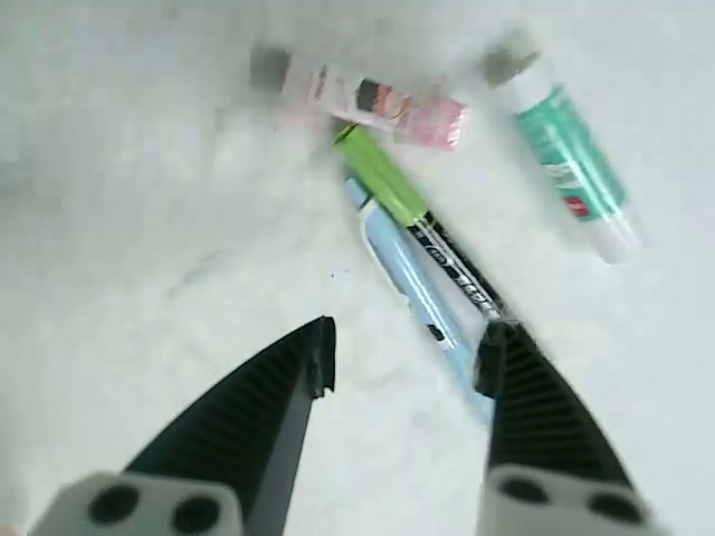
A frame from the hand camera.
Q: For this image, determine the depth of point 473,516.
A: Roughly 9.5 inches from the viewpoint.
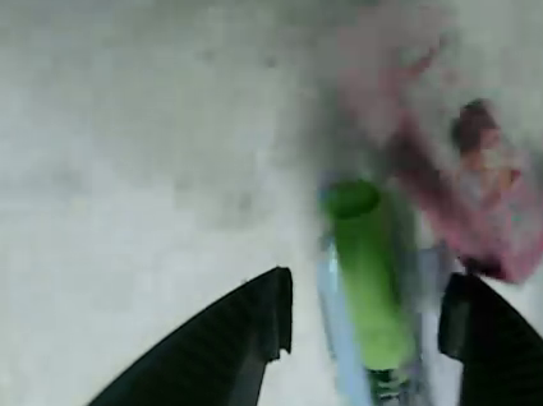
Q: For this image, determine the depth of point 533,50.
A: Roughly 4.2 inches from the viewpoint.
